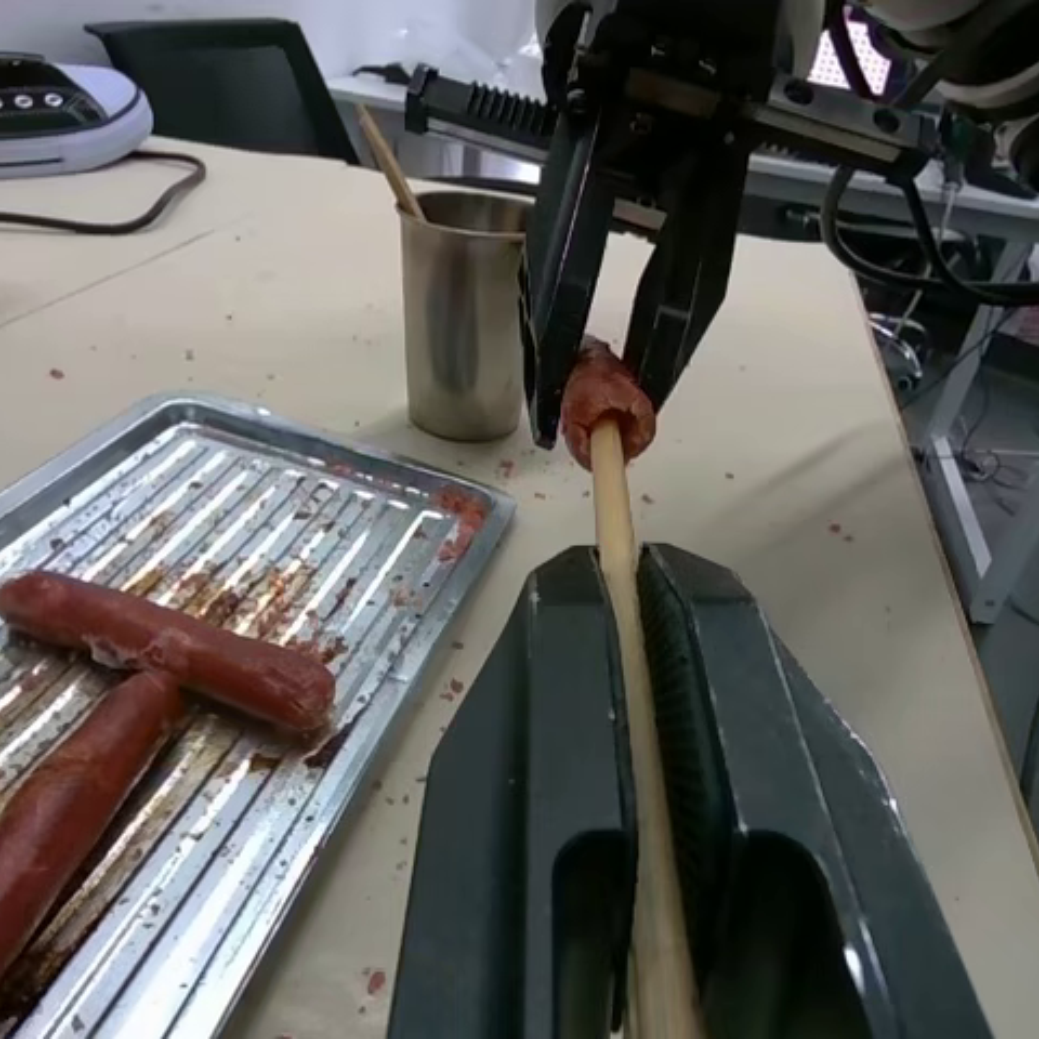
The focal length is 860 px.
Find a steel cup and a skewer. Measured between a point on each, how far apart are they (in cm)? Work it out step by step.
Steel cup: at (459, 314), depth ≈ 32.7 cm
Skewer: at (615, 542), depth ≈ 10.8 cm
Difference in the image plane ≈ 9.3 cm
Depth difference = 32.7 - 10.8 = 21.9 cm
Total distance = √(difference in the image plane² + depth difference²) = √(9.3² + 21.9²) = 23.8 cm
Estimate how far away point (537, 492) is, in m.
0.329
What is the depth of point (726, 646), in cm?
7.2
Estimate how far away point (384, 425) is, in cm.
36.5
